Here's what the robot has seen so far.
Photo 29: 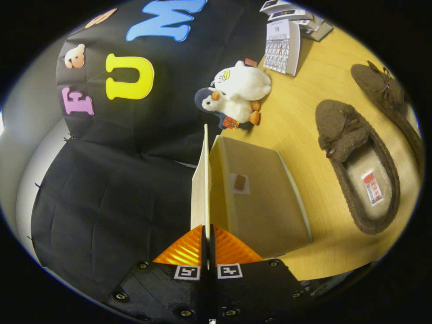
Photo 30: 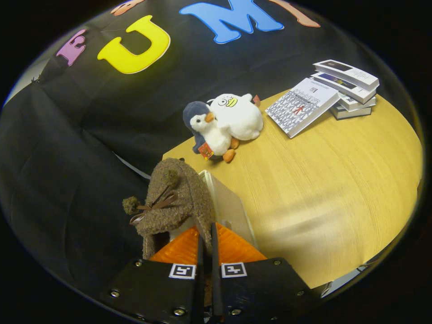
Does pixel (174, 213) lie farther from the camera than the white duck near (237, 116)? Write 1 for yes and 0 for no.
0
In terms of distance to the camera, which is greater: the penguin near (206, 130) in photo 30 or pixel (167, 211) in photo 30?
the penguin near (206, 130) in photo 30
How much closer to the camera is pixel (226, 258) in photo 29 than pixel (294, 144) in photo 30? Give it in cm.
32.1 cm
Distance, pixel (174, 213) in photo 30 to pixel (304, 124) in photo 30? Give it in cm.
approx. 43.5 cm
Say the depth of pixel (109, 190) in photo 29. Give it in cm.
approx. 72.4 cm
